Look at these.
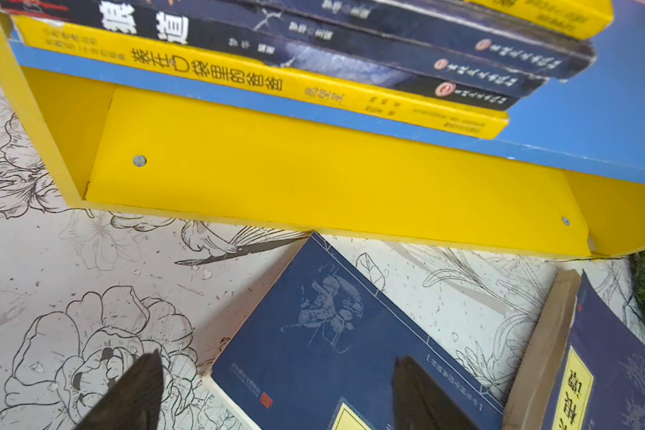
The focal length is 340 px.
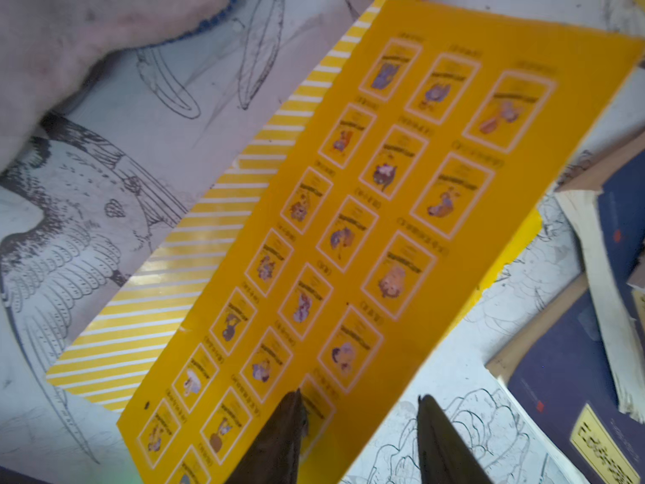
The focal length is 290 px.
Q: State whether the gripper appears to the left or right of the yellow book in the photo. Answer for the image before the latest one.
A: Right
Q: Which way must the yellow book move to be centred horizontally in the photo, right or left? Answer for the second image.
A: Left
